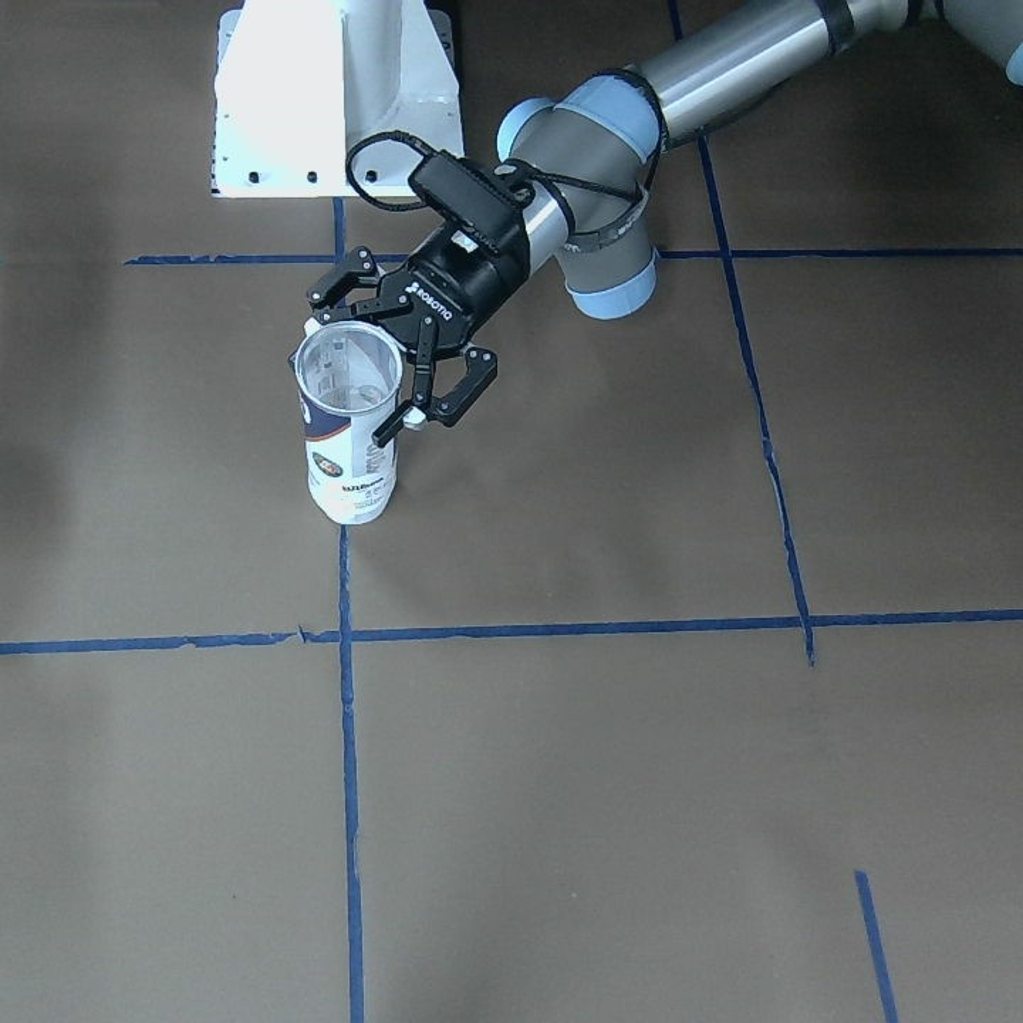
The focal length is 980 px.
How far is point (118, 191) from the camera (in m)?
1.017
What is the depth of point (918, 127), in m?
1.117
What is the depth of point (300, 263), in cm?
99.1
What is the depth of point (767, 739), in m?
0.813
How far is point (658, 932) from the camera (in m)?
0.749
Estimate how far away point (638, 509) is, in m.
0.893
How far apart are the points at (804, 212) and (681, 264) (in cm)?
16.6
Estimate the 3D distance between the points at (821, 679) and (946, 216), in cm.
55.9
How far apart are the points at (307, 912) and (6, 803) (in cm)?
25.1
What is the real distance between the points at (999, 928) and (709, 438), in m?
0.462
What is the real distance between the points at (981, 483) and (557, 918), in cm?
56.9
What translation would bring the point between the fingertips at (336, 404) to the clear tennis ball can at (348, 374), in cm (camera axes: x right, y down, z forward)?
0.6, -3.0, 5.4
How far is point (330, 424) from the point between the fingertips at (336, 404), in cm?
1.9
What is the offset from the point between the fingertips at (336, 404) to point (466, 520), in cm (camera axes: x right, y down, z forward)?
10.5, 8.6, 16.2
